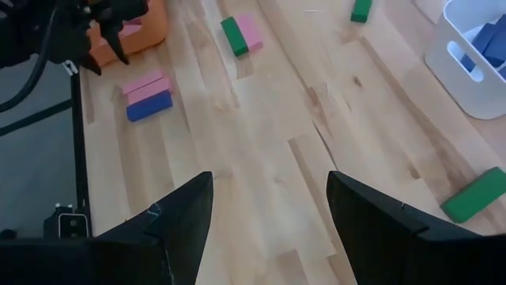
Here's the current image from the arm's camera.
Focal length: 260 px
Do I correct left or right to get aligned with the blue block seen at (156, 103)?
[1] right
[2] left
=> 2
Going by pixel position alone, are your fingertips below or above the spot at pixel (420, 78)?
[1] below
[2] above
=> 1
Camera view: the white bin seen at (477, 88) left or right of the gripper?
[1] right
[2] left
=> 1
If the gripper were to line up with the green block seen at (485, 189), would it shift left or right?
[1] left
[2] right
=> 2
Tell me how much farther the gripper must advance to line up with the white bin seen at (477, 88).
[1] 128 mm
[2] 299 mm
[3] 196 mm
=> 3
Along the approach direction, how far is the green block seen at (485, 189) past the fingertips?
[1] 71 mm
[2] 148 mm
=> 2
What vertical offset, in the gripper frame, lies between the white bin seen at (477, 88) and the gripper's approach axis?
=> 10 mm up
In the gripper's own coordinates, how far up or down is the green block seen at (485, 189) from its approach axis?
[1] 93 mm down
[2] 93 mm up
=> 1
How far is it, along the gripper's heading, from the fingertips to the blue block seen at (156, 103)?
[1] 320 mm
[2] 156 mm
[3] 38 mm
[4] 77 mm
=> 1
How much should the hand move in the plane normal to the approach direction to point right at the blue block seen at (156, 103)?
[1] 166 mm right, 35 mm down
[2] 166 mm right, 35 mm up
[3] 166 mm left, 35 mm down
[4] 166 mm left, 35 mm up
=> 3
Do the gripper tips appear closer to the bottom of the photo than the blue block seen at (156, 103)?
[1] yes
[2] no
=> 1
